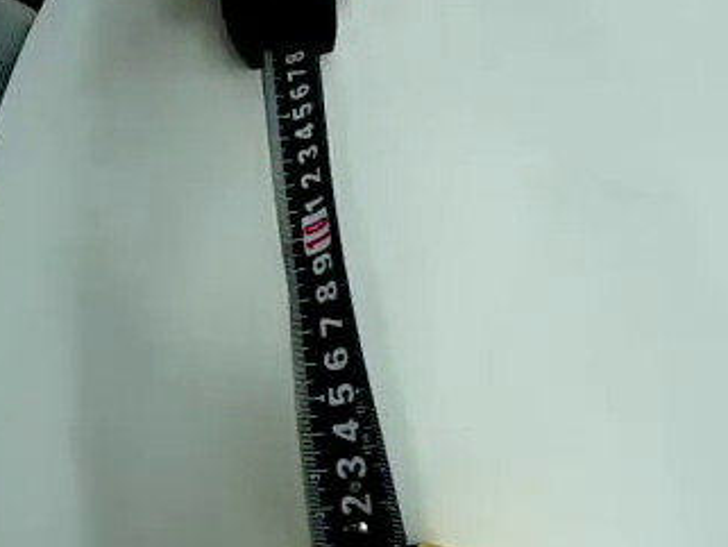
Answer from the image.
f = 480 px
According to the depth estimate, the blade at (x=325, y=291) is 0.140 m from the camera.
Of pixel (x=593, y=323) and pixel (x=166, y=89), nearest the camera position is pixel (x=593, y=323).
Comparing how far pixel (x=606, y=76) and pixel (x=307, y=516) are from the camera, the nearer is pixel (x=307, y=516).
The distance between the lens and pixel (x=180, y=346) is 0.147 m.
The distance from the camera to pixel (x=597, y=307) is 0.138 m.
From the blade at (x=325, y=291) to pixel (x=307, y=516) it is 0.066 m.
